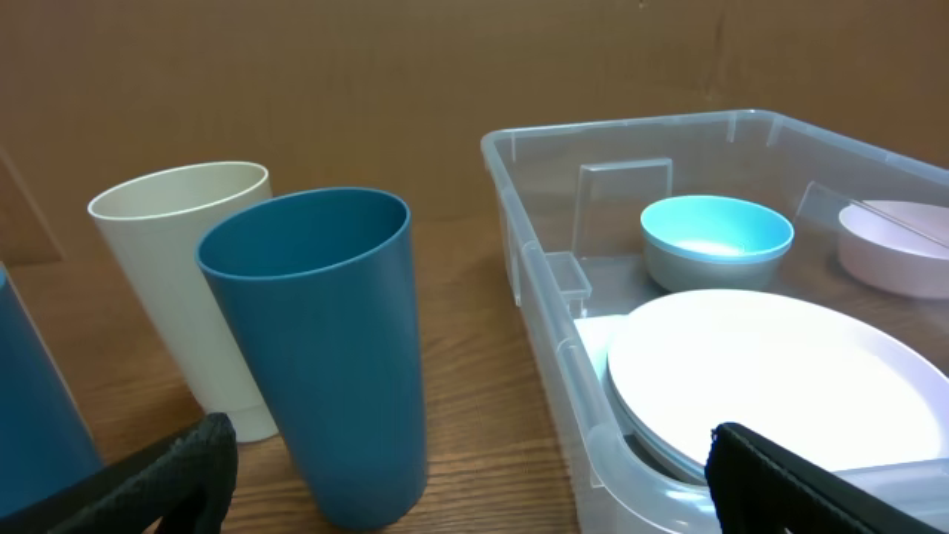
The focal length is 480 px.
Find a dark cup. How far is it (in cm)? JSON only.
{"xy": [347, 334], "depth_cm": 18.7}
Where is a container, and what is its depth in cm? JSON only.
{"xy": [582, 175], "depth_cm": 45.8}
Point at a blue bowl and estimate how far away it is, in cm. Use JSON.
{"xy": [719, 238], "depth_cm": 43.5}
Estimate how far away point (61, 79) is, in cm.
50.3
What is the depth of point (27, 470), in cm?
19.2
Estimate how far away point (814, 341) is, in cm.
32.4
